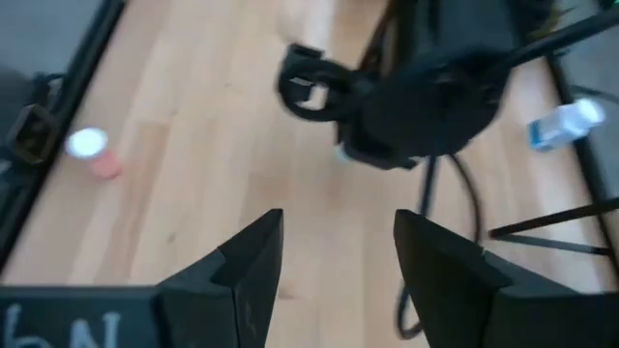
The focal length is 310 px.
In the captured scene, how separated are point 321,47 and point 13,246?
42.4cm

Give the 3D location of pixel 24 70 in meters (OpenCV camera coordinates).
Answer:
(-0.307, -0.110, 0.332)

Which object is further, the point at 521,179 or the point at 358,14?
the point at 358,14

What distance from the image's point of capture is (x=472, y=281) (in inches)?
2.49

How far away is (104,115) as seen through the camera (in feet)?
1.127

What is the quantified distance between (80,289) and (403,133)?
6.64 inches

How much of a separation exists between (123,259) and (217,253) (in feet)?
0.910

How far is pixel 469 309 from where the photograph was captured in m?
0.065

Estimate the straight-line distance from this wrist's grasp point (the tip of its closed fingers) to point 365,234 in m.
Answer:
0.269

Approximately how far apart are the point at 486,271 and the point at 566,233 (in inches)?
20.15

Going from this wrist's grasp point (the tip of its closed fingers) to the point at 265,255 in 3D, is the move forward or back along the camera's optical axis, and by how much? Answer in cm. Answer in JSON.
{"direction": "back", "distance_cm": 2.9}

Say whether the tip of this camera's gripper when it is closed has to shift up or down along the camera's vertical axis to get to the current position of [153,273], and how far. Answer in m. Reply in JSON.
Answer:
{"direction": "down", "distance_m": 0.077}

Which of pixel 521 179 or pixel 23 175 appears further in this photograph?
pixel 521 179

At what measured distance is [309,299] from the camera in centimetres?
32.3

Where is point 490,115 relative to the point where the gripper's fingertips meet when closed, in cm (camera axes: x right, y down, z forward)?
(8.0, -4.7, 4.7)

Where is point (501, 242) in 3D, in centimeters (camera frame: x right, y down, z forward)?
(25.3, 9.2, 41.2)

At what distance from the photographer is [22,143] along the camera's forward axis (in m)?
0.271

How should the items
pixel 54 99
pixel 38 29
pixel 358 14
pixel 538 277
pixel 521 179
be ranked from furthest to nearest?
1. pixel 358 14
2. pixel 521 179
3. pixel 38 29
4. pixel 54 99
5. pixel 538 277

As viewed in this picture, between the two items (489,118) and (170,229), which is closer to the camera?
(489,118)

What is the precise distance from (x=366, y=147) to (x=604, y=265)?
1.496ft

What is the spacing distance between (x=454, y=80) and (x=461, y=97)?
0.011m

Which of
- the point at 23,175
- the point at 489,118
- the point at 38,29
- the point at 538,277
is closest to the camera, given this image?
the point at 538,277

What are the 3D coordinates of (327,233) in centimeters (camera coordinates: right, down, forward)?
(1.9, 6.9, 35.5)

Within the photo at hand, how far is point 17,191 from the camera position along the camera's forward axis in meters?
0.290

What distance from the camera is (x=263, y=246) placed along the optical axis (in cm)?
7.8

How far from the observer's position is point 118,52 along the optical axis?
1.240 ft

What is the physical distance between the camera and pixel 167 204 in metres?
0.323
